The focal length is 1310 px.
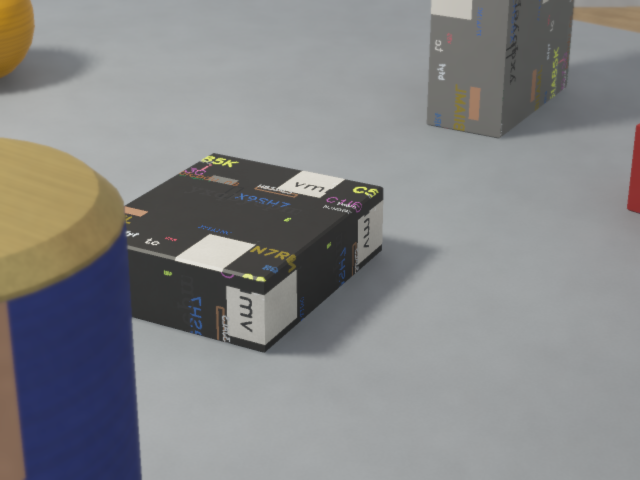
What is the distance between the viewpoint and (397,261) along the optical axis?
473 mm

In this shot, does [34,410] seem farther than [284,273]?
No

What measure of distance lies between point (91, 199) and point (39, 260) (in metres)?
0.020

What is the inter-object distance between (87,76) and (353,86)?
0.136 meters

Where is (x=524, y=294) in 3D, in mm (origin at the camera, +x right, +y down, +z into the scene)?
(70, 19, 449)

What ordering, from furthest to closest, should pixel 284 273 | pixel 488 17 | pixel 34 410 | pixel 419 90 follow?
1. pixel 419 90
2. pixel 488 17
3. pixel 284 273
4. pixel 34 410

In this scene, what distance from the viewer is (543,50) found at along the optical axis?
0.613 m

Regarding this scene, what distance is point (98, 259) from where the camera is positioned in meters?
0.203

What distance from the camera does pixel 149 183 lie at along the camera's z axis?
539 mm

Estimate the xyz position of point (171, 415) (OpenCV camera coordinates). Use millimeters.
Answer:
(-43, 51, 379)

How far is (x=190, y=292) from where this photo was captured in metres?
0.416

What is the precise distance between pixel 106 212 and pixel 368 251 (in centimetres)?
26.3

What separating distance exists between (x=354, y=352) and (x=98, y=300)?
214 millimetres

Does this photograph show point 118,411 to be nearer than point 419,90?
Yes

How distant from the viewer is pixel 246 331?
1.348ft

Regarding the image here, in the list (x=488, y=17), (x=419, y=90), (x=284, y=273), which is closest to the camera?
(x=284, y=273)

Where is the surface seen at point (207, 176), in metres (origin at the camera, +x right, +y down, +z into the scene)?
(-0.041, -0.023, 0.476)

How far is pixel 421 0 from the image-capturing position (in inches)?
31.98

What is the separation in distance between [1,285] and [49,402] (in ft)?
0.072

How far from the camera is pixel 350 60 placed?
0.697m

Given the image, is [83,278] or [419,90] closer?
[83,278]

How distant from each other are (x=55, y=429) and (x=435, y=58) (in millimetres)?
412

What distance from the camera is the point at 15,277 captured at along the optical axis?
19.1cm
